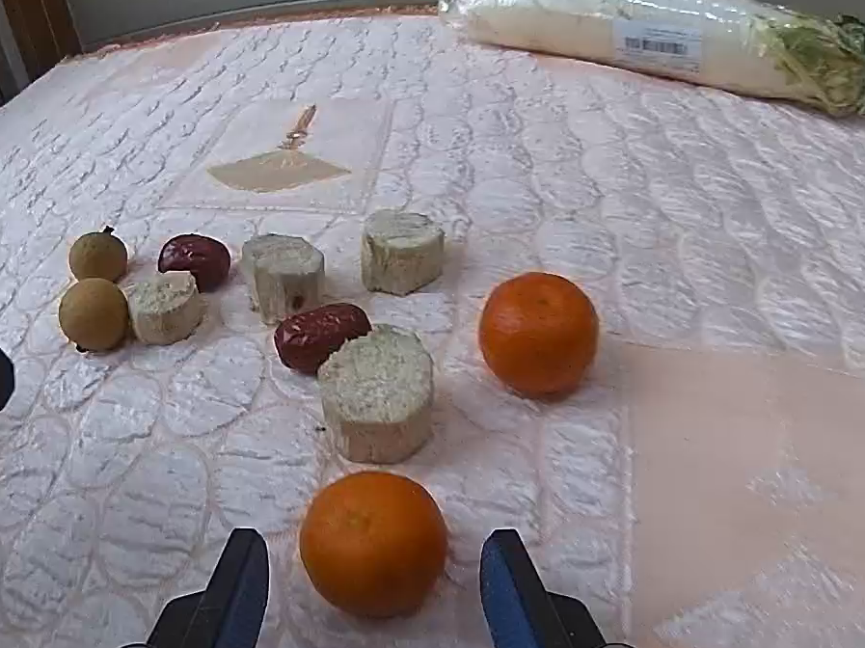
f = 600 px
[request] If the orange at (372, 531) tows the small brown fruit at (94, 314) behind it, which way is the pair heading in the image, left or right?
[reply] right
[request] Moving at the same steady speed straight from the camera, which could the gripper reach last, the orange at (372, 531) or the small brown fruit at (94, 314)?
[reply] the small brown fruit
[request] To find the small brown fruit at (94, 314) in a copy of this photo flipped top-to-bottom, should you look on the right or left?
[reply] left
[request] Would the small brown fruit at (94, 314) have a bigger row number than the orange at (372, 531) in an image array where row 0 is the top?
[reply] no
